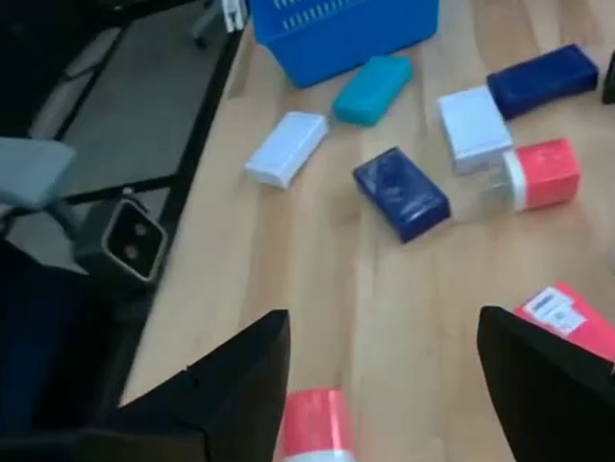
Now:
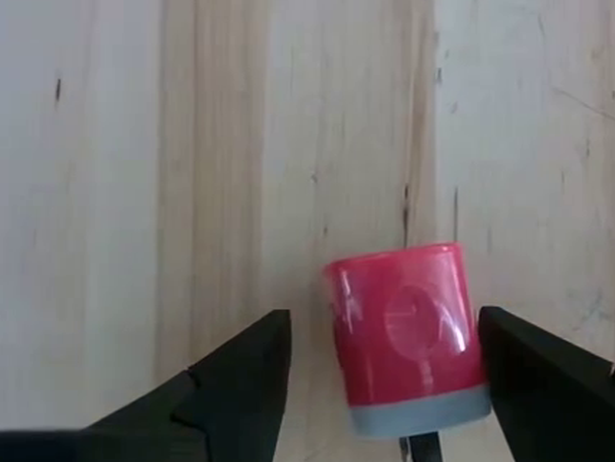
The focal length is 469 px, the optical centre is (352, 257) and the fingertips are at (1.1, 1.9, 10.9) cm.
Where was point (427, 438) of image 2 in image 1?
out of view
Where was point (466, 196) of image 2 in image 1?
[367, 378]
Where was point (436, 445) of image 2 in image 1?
out of view
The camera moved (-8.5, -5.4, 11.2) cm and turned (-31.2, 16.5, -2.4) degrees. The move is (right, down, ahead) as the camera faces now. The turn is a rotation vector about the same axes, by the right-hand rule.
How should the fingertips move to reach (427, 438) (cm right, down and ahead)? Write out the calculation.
Same point in image 1: out of view, so can't triangulate
Depth ≈ 9.7 cm
Right of the camera = (x − centre x) × depth / focal length = (427 − 352) × 9.7 / 469 = 1.6 cm
Down from the camera = (y − centre y) × depth / focal length = (438 − 257) × 9.7 / 469 = 3.7 cm
Offset = (right, down, depth) − fingertips = (1.6, 3.7, 9.7) − (1.1, 1.9, 10.9) = (0.5, 1.8, -1.2) cm
Between the fingers? maybe
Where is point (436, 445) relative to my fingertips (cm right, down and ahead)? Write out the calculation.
Same point in image 1: out of view, so can't triangulate
Depth ≈ 9.7 cm
Right of the camera = (x − centre x) × depth / focal length = (436 − 352) × 9.7 / 469 = 1.7 cm
Down from the camera = (y − centre y) × depth / focal length = (445 − 257) × 9.7 / 469 = 3.9 cm
Offset = (right, down, depth) − fingertips = (1.7, 3.9, 9.7) − (1.1, 1.9, 10.9) = (0.6, 2.0, -1.2) cm
Between the fingers? maybe
